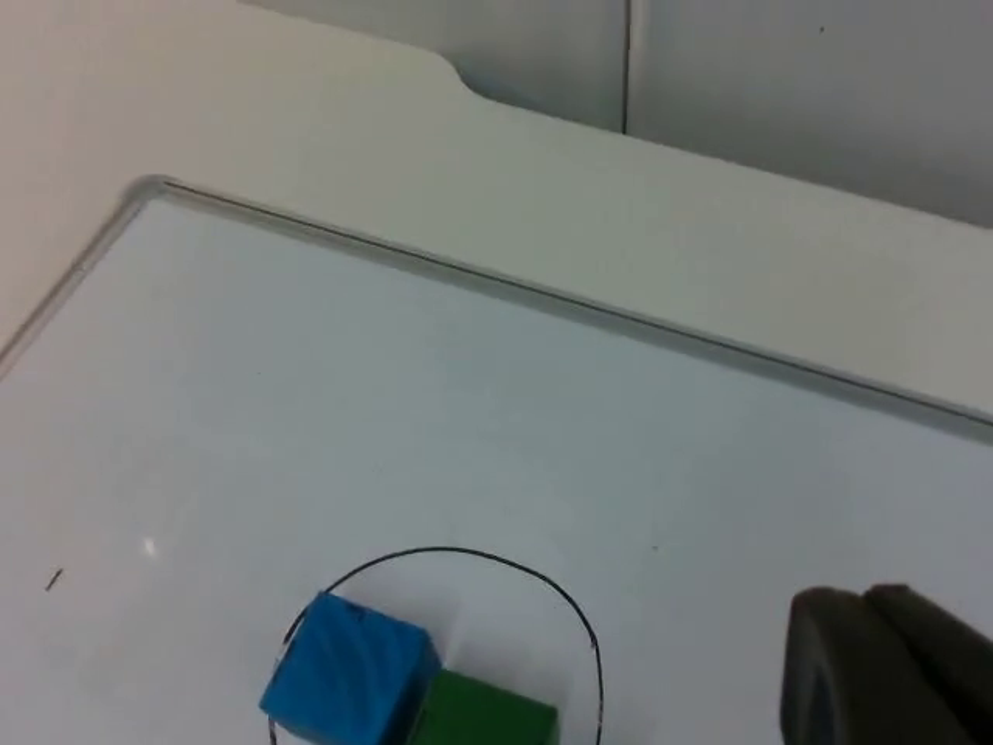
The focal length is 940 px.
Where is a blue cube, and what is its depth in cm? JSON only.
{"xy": [357, 668], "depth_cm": 36.9}
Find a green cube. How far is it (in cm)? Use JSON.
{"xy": [463, 710], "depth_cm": 35.8}
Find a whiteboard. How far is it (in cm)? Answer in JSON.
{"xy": [256, 407], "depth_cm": 50.2}
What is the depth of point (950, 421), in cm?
46.4
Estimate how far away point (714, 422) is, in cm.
47.4
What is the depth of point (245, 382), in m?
0.51
